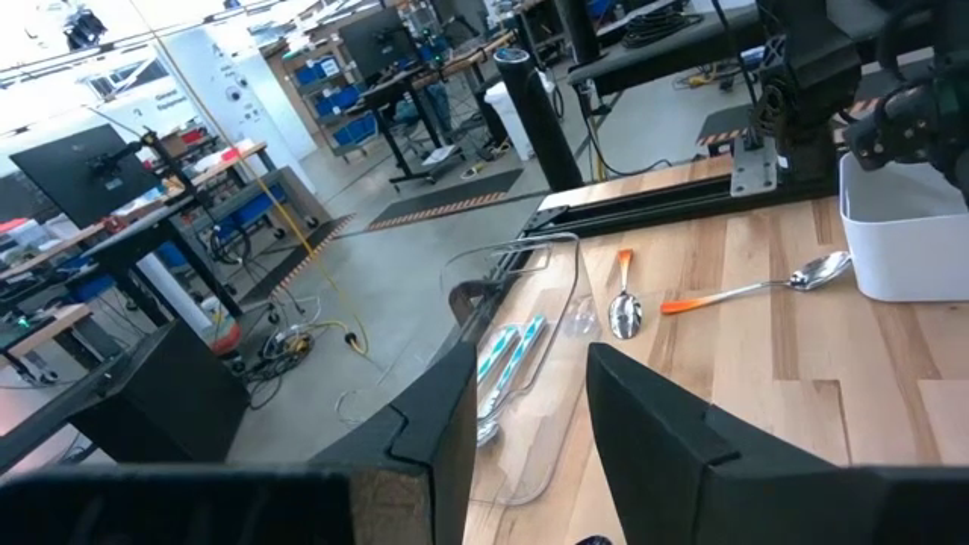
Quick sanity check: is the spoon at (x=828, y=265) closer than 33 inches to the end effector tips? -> Yes
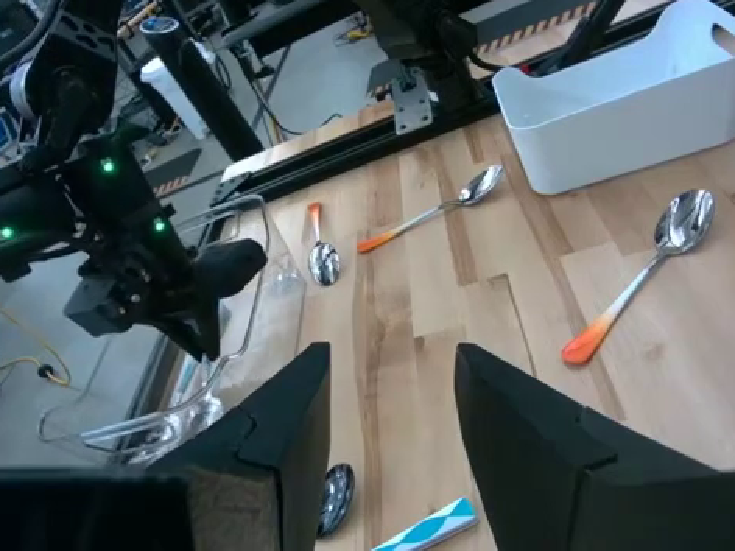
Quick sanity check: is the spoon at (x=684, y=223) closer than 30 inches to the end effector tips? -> Yes
